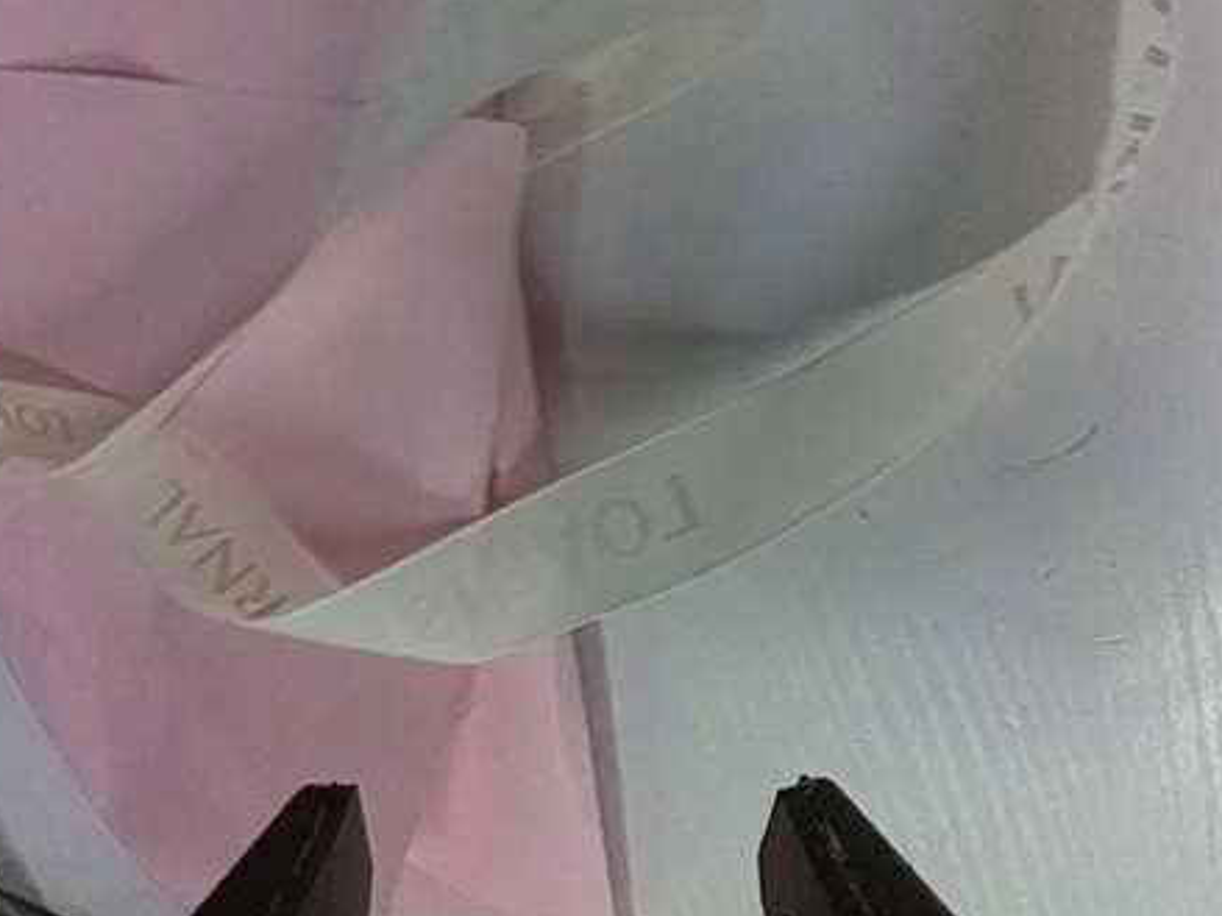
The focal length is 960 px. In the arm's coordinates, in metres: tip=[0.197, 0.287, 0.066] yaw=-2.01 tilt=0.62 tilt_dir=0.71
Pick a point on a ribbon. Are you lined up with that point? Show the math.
Ribbon: pixel (638, 513)
Spot straight below the gripper: (807, 579)
Gap right in the image: about -0.026 m
Gap up in the image: about 0.011 m
Image right, in the arm's axes = (cos(yaw), sin(yaw)) = (cos(-2.01), sin(-2.01)) = (-0.425, -0.905)
Image up, in the arm's axes = (-sin(yaw), cos(yaw)) = (0.905, -0.425)
Move = gap right * image right + gap up * image up = -0.026 * (-0.425, -0.905) + 0.011 * (0.905, -0.425) = (0.021, 0.019) m
Target = tip + move = (0.197, 0.287) + (0.021, 0.019) = (0.218, 0.306) m
Length of the move = sqrt(0.021^2 + 0.019^2) = 0.028 m
Lined up (within 0.02 m)? 0.028 >= 0.02, so no
